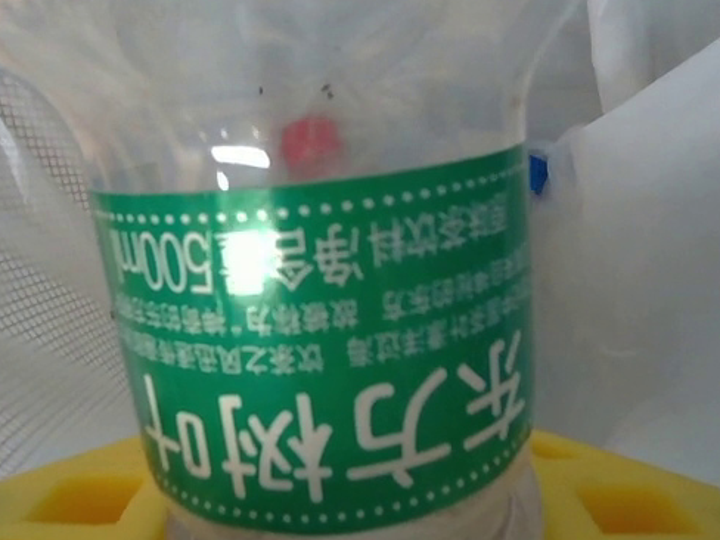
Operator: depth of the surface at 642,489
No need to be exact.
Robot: Approximately 72 mm
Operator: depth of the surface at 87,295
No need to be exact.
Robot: Approximately 209 mm
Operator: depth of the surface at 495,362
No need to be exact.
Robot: Approximately 59 mm
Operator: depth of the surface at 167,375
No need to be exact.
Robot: Approximately 56 mm
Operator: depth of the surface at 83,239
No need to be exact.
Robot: Approximately 211 mm
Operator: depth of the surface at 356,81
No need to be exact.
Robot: Approximately 58 mm
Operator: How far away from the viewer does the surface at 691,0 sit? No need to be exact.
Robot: Approximately 172 mm
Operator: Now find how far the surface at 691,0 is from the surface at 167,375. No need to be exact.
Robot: Approximately 191 mm
